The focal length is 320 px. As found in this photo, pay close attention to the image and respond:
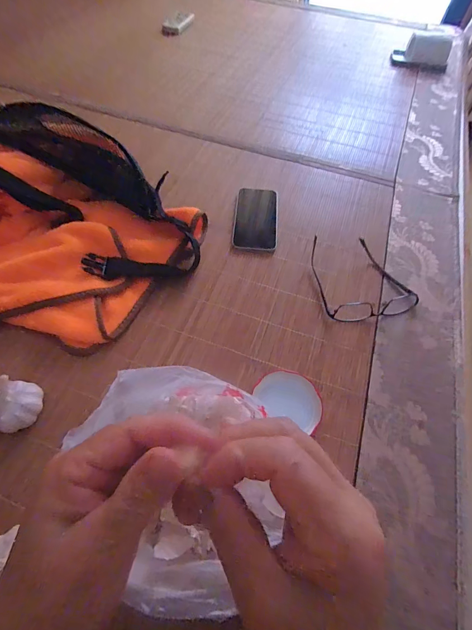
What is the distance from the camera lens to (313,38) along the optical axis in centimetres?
101.2

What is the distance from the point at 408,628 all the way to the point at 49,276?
0.54 m

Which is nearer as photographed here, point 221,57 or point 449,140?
point 449,140

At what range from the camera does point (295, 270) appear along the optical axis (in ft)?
1.63

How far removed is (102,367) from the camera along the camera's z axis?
400 mm

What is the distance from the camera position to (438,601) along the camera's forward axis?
29.5 cm

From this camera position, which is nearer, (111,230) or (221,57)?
(111,230)

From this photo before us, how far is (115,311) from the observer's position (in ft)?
1.40

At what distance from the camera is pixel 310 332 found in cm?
44.2

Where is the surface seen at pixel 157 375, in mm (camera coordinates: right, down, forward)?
(-80, 61, 325)

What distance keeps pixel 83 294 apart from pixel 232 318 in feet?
0.66

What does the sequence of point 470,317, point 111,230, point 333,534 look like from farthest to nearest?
point 470,317 > point 111,230 > point 333,534

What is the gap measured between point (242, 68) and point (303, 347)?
0.83m

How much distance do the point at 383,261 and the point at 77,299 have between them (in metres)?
0.46

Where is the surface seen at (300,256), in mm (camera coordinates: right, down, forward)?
(102, -92, 510)

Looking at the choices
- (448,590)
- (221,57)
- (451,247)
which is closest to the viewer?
(448,590)

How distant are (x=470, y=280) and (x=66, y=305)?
4.504ft

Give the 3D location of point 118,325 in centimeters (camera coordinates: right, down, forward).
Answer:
(-15.4, 1.5, 42.1)

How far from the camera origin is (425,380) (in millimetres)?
411

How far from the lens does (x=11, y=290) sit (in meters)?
0.42

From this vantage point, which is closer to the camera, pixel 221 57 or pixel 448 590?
pixel 448 590

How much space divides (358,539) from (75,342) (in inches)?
15.07

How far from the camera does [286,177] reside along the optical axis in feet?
2.03
